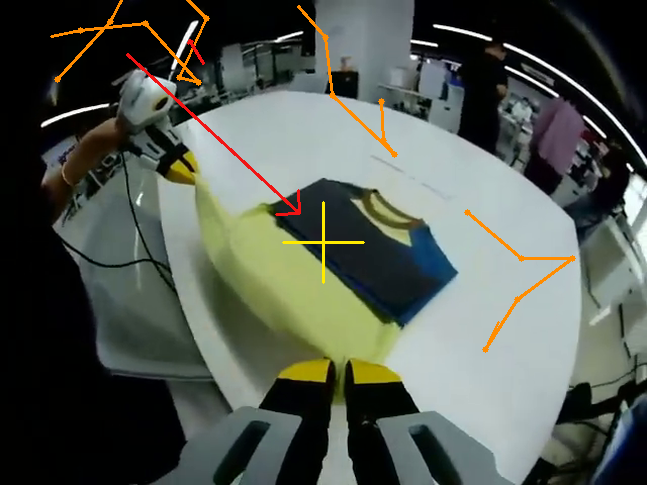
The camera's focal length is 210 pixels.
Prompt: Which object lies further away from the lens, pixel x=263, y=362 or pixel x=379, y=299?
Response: Pixel x=379, y=299.

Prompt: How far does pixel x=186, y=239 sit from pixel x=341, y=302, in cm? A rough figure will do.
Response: 33 cm.

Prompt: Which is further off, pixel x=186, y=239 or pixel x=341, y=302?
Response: Pixel x=186, y=239.

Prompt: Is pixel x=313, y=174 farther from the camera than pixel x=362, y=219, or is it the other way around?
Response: Pixel x=313, y=174.

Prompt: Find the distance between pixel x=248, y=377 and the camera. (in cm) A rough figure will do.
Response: 22 cm.

